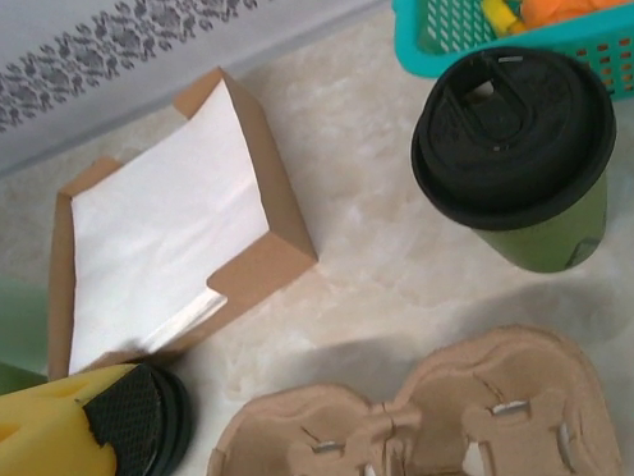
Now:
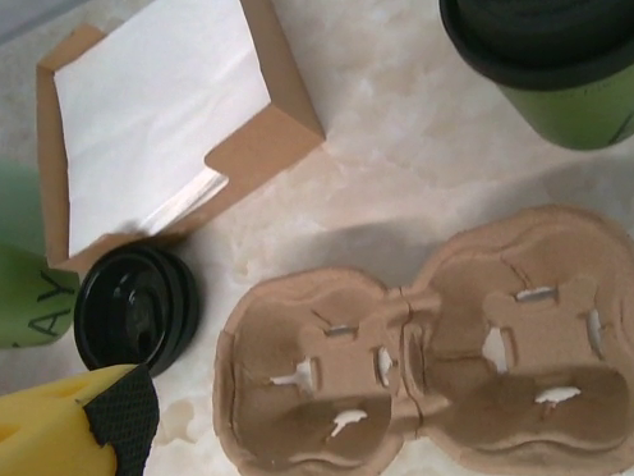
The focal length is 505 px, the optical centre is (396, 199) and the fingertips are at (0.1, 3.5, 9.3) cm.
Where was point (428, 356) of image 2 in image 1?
[409, 471]
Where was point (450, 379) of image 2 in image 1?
out of view
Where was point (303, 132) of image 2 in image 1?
[298, 255]
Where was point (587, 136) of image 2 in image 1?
[544, 262]
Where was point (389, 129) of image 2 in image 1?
[375, 252]
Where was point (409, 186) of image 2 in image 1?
[393, 304]
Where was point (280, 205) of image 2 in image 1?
[274, 323]
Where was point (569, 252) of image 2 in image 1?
[535, 368]
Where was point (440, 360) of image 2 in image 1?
[421, 475]
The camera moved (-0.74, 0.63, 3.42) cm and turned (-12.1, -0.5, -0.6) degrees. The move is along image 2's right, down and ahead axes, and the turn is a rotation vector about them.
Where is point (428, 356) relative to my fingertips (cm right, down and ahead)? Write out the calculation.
Same point in image 1: (409, 471)
Lens distortion: small
Without the rotation = (409, 471) rotated by (12.1, 0.5, 0.6) degrees = (410, 346)
Parallax in x = 410 - 428 = -18 px
Pixels from centre = 410 - 396 = 14 px
Depth = (focal length · move right - pixels from centre · move ahead) / parallax = (505 · (-0.74) - 14 · 3.42) / (-18) = (-373.7 - 47.88) / (-18) = -421.58 / (-18) = 23.4 cm
Right of the camera = (x - centre x) · depth / focal length = (428 - 396) · 23.4 / 505 = 1.5 cm
Down from the camera = (y - centre y) · depth / focal length = (356 - 199) · 23.4 / 505 = 7.3 cm
From the fingertips = (right, down, depth) - fingertips = (1.5, 7.3, 23.4) - (0.1, 3.5, 9.3) = (1.4, 3.8, 14.1) cm
Is that point where the fingertips would close? no
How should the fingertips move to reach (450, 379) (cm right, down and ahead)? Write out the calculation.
Same point in image 1: out of view, so can't triangulate
Depth by eye ≈ 24.0 cm
Right of the camera = (x - centre x) · depth / focal length = (450 - 396) · 24.0 / 505 = 2.6 cm
Down from the camera = (y - centre y) · depth / focal length = (379 - 199) · 24.0 / 505 = 8.6 cm
From the fingertips = (right, down, depth) - fingertips = (2.6, 8.6, 24.0) - (0.1, 3.5, 9.3) = (2.5, 5.1, 14.7) cm
Is that point where the fingertips would close? no
